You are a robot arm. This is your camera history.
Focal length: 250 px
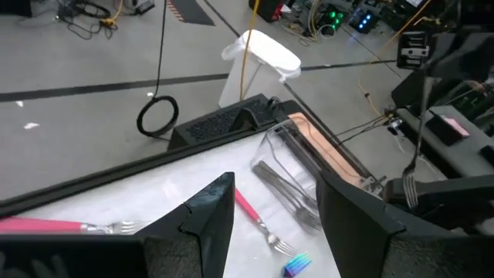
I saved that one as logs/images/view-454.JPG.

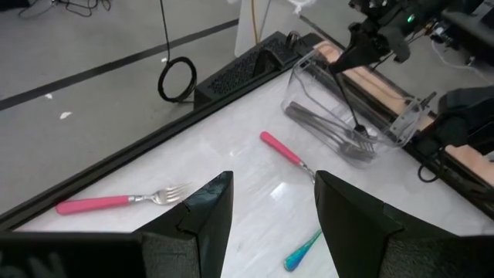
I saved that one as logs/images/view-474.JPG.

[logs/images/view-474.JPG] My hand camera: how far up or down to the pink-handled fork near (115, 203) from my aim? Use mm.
Down by 159 millimeters.
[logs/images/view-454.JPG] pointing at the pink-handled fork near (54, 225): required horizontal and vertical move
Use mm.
Left by 292 millimeters and down by 181 millimeters.
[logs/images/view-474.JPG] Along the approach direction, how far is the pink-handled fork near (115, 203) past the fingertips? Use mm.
220 millimeters.
